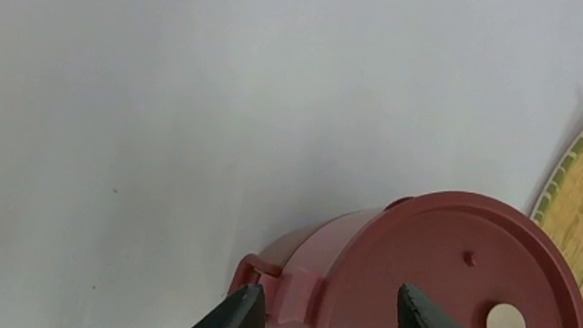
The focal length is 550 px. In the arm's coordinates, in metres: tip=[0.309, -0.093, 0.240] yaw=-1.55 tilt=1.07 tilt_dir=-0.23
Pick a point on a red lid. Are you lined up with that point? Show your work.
Red lid: pixel (470, 250)
Where the gripper would land if lowered vertically: (186, 300)
Error right in the image ≈ 0.100 m
Error up in the image ≈ 0.023 m
Image right, in the arm's axes = (cos(yaw), sin(yaw)) = (cos(-1.55), sin(-1.55)) = (0.021, -1.000)
Image up, in the arm's axes = (-sin(yaw), cos(yaw)) = (1.000, 0.021)
Move = error right * image right + error up * image up = 0.100 * (0.021, -1.000) + 0.023 * (1.000, 0.021) = (0.025, -0.100) m
Target = tip + move = (0.309, -0.093) + (0.025, -0.100) = (0.334, -0.193) m
Length of the move = sqrt(0.025^2 + (-0.100)^2) = 0.103 m
Lined up (within 0.02 m)? 0.103 >= 0.02, so no
